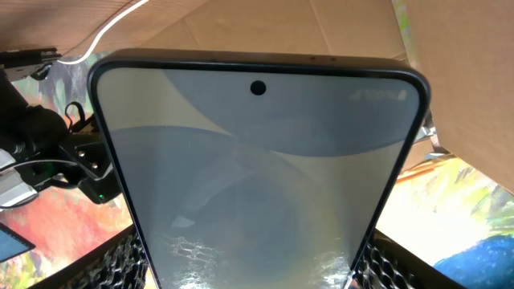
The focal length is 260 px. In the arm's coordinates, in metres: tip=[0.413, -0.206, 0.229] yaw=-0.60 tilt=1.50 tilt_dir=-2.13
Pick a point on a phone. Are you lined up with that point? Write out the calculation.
Phone: pixel (259, 140)
Where the gripper would land if lowered straight down: (255, 237)
Gap right in the picture ≈ 0.021 m
Gap up in the picture ≈ 0.015 m
Picture right, in the arm's axes = (cos(yaw), sin(yaw)) = (cos(-0.60), sin(-0.60)) = (0.825, -0.565)
Picture up, in the arm's axes = (-sin(yaw), cos(yaw)) = (0.565, 0.825)
Move = gap right · picture right + gap up · picture up = 0.021 · (0.825, -0.565) + 0.015 · (0.565, 0.825) = (0.026, 0.001) m
Target = tip + move = (0.413, -0.206) + (0.026, 0.001) = (0.439, -0.205) m
Length of the move = √(0.026² + 0.001²) = 0.026 m
Lined up (within 0.02 m)? 0.026 ≥ 0.02, so no
